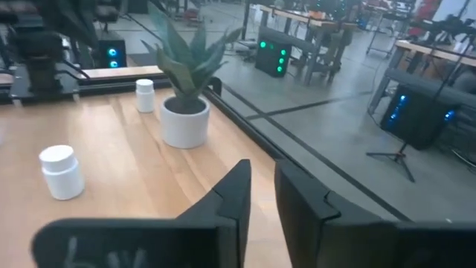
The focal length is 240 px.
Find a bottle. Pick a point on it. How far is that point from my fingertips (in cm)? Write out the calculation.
Where the fingertips would meet: pixel (260, 174), depth ≈ 10.9 cm
Bottle: pixel (144, 84), depth ≈ 53.3 cm
Ahead = object depth - fingertip depth = 53.3 - 10.9 = 42.4 cm
Right of the fingertips ≈ -21.6 cm
Down from the fingertips ≈ -12.7 cm
Straight-line distance = sqrt(ahead^2 + right^2 + down^2) = sqrt(42.4^2 + (-21.6)^2 + (-12.7)^2) = 49.3 cm
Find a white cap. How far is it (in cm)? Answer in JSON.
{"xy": [56, 155], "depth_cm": 30.9}
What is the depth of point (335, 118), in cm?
277.4
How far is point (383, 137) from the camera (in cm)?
255.2
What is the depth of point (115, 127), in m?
0.498
